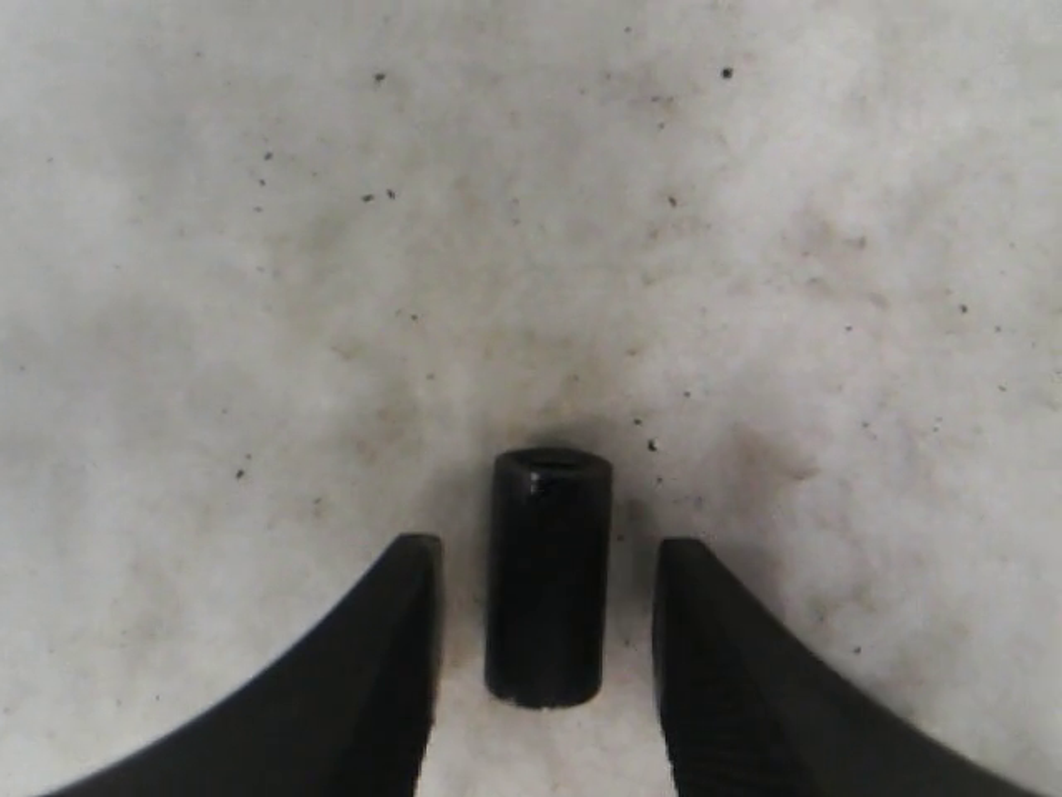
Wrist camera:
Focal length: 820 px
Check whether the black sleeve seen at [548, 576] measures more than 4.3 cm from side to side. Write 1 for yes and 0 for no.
0
